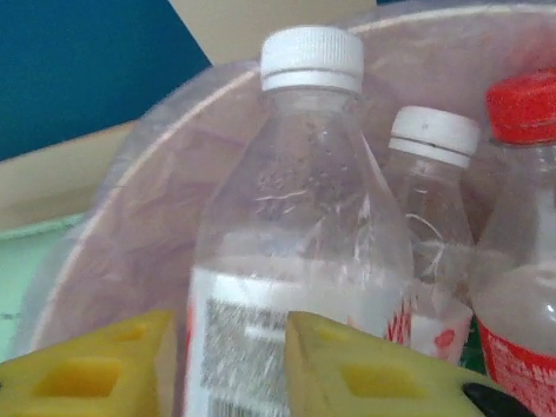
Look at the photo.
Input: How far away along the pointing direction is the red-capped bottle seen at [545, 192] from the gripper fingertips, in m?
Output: 0.061
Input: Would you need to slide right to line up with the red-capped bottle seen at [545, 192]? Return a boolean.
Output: true
